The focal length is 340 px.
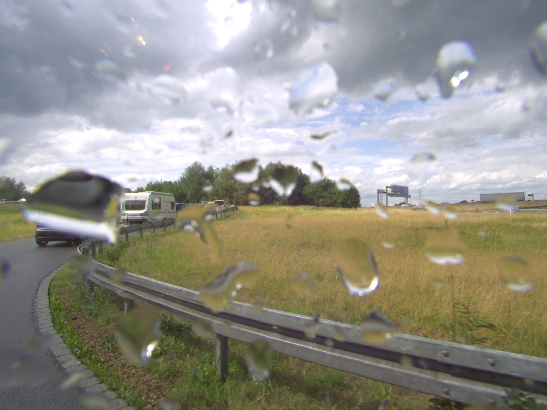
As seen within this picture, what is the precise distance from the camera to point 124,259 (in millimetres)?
10578

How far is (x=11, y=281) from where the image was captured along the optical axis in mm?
7562

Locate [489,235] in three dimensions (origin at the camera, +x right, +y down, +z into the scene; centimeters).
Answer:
(1202, 165, 1812)

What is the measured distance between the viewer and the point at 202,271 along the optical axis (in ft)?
28.0

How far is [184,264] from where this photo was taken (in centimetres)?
961

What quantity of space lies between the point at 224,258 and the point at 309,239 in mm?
8526

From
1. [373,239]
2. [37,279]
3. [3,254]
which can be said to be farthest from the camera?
[373,239]

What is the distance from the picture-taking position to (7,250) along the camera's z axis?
13.3 meters

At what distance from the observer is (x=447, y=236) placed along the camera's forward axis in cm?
2113

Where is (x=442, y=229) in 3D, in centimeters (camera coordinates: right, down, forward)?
(1187, 163, 2302)

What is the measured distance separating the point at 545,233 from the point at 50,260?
26.7 metres

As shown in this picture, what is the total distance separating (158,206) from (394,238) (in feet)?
59.0

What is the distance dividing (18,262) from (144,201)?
15.9 meters

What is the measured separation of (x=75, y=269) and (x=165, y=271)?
6.49 feet

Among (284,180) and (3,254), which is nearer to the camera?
(3,254)

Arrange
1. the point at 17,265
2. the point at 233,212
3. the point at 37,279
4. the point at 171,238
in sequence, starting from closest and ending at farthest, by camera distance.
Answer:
the point at 37,279
the point at 17,265
the point at 171,238
the point at 233,212

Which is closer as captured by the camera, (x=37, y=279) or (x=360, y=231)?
(x=37, y=279)

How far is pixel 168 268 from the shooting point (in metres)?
9.17

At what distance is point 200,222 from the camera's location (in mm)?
29353

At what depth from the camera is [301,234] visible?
20832mm

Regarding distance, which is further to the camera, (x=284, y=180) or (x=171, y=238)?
(x=284, y=180)

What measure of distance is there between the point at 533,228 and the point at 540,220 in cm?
571

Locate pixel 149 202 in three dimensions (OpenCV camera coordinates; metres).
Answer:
(-9.28, -0.16, 25.59)
